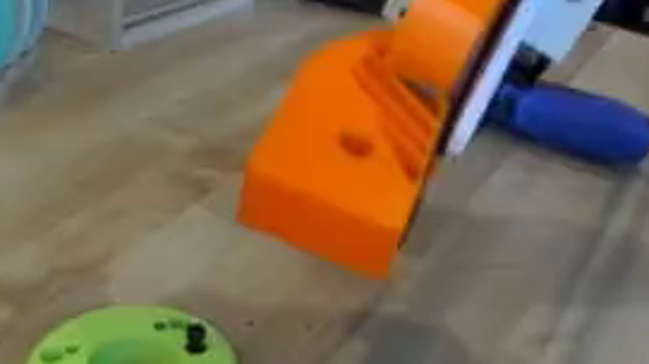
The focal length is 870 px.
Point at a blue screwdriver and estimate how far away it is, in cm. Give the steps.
Location: (580, 123)
Edge pixels: (572, 153), (591, 94)
Apparent size = √((591 - 572)² + (153 - 94)²) = 62 px
Real size ≈ 4.6 cm
Depth = focal length · real size / apparent size = 870 · 4.6 / 62 = 64.5 cm
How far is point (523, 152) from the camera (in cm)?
66.5
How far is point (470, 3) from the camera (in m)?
0.22
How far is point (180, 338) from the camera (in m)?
0.40
